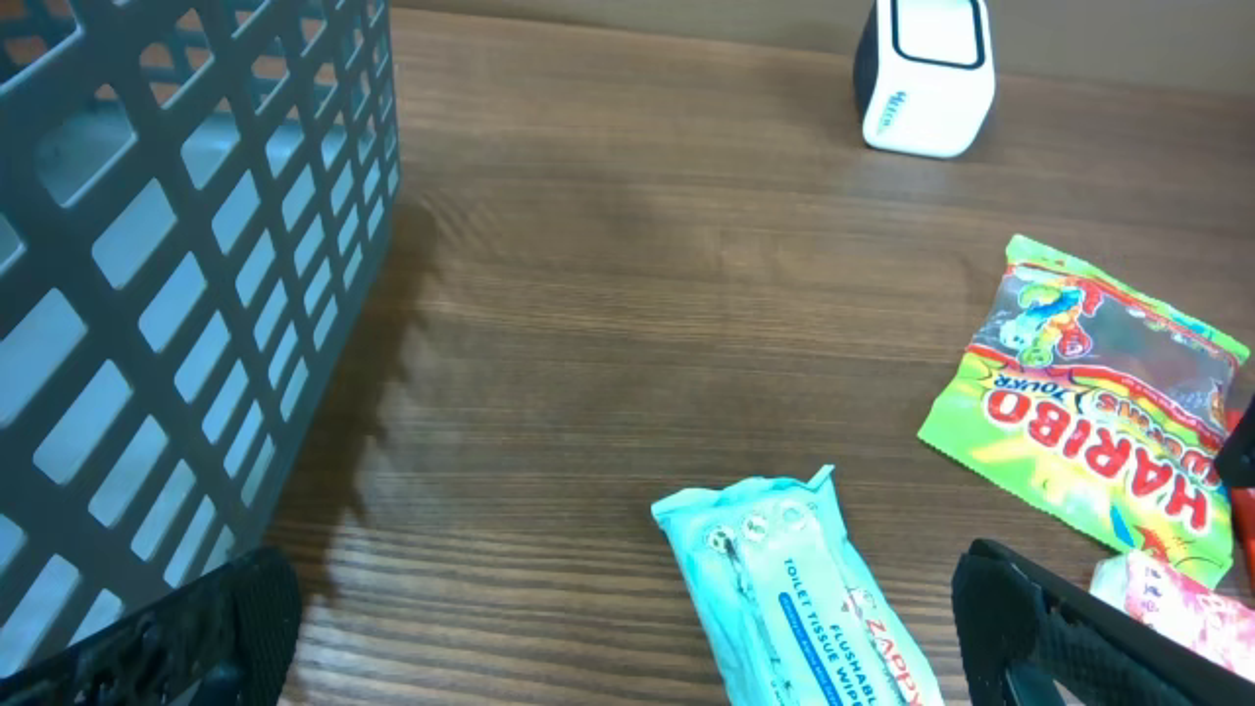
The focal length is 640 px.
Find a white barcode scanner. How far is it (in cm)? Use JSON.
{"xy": [926, 48], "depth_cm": 47.5}
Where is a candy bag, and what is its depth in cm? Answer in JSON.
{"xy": [1079, 410], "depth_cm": 32.7}
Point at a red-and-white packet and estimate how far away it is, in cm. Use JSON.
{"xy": [1201, 618], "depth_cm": 25.3}
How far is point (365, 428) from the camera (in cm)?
30.3
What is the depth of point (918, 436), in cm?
33.3
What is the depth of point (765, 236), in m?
0.423
